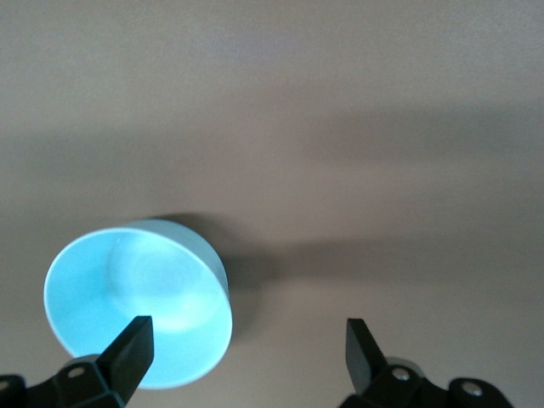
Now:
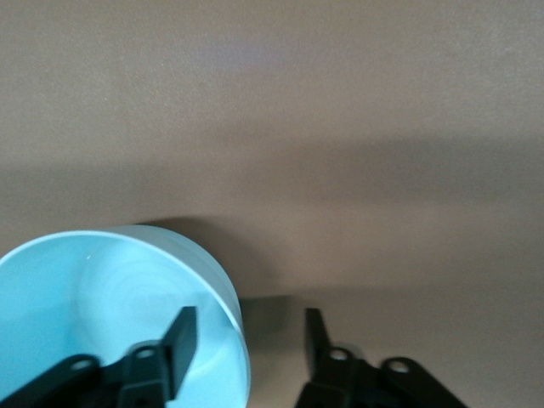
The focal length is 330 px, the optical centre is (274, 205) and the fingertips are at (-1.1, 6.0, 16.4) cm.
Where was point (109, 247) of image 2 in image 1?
[130, 236]
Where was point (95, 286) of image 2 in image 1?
[122, 262]
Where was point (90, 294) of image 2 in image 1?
[119, 267]
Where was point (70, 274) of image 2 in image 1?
[104, 253]
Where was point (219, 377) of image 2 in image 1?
[205, 332]
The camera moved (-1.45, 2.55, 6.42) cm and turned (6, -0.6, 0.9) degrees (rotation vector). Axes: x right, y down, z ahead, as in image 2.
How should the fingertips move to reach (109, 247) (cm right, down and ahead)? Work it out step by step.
In image 1: (130, 236)
Lens distortion: small
Without the rotation = (130, 236) rotated by (-6, 0.6, -0.9) degrees = (133, 273)
Disparity in y = 273 − 247 = 26 px
Pixels from centre = 273 − 205 = 68 px
Depth = (focal length × move down − pixels from centre × move ahead) / disparity = (330 × 2.55 − 68 × 6.42) / 26 = (841.5 − 436.56) / 26 = 404.94 / 26 = 15.6 cm
Right of the camera = (x − centre x) × depth / focal length = (109 − 274) × 15.6 / 330 = -7.8 cm
Down from the camera = (y − centre y) × depth / focal length = (247 − 205) × 15.6 / 330 = 2.0 cm
From the fingertips = (right, down, depth) − fingertips = (-7.8, 2.0, 15.6) − (-1.1, 6.0, 16.4) = (-6.7, -4.0, -0.8) cm
Between the fingers? no
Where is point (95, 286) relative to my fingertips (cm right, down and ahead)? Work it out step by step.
In image 1: (122, 262)
Lens distortion: small
Without the rotation = (122, 262) rotated by (-6, 0.6, -0.9) degrees = (124, 300)
Disparity in x = 124 − 95 = 29 px
Pixels from centre = 124 − 274 = -150 px
Depth = (focal length × move right − pixels from centre × move ahead) / disparity = (330 × (-1.45) − (-150) × 6.42) / 29 = (-478.5 − (-963)) / 29 = 484.5 / 29 = 16.7 cm
Right of the camera = (x − centre x) × depth / focal length = (95 − 274) × 16.7 / 330 = -9.1 cm
Down from the camera = (y − centre y) × depth / focal length = (286 − 205) × 16.7 / 330 = 4.1 cm
From the fingertips = (right, down, depth) − fingertips = (-9.1, 4.1, 16.7) − (-1.1, 6.0, 16.4) = (-8.0, -1.9, 0.3) cm
Between the fingers? no
